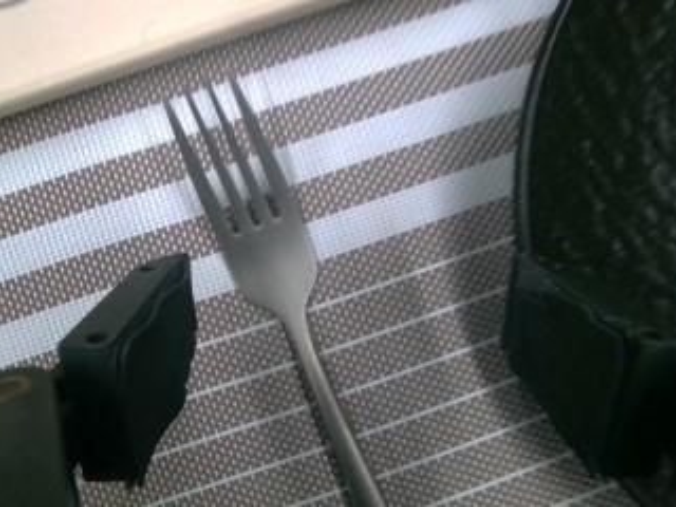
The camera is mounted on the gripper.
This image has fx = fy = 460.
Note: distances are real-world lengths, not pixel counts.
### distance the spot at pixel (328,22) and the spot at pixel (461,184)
6.0 cm

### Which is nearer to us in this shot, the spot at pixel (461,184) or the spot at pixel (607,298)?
The spot at pixel (607,298)

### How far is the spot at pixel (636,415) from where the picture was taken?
6.9 cm

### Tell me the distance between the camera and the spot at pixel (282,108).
12.9 cm

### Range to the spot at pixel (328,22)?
13.0 cm

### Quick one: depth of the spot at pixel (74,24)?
12.1 cm

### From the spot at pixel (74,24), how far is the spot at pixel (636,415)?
15.4 cm

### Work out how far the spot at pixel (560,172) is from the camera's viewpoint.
11.7 cm

